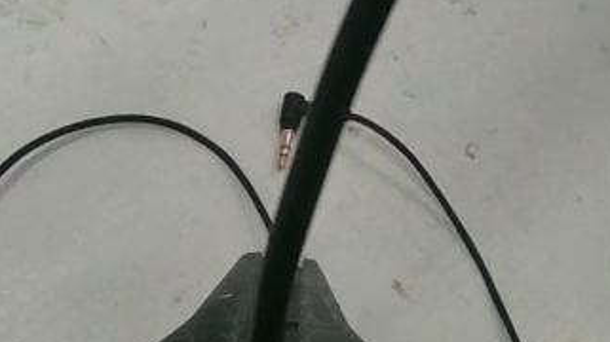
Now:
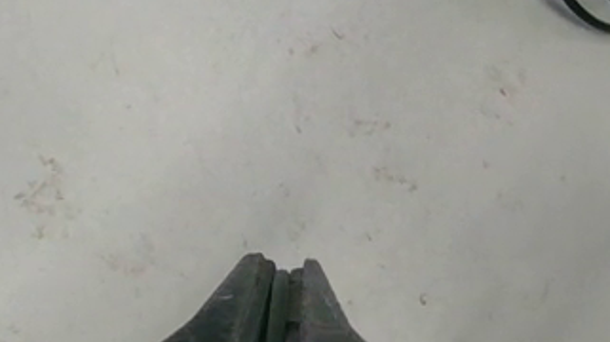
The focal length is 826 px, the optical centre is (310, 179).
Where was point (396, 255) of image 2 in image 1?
[434, 86]
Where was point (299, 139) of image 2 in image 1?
out of view
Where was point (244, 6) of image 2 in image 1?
out of view
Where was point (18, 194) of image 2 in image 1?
out of view
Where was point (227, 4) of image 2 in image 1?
out of view
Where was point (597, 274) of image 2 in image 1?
out of view
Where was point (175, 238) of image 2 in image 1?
out of view
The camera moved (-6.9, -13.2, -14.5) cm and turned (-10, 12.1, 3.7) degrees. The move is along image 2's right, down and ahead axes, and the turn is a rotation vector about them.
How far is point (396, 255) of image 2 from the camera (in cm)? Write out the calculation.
In image 1: (434, 86)
Lens distortion: small
With the camera's turn undone = (434, 86) rotated by (10, -12.1, -3.7) degrees = (248, -66)
Shift in y = -66 - 255 = -321 px
Pixels from centre = -66 - 179 = -245 px
Depth = (focal length * move down - pixels from centre * move ahead) / shift = (826 * (-13.2) - (-245) * (-14.5)) / (-321) = (-10903.2 - 3552.5) / (-321) = -14455.7 / (-321) = 45.0 cm
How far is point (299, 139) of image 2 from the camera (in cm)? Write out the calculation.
In image 1: out of view, so can't triangulate
Estimated depth: about 44.0 cm
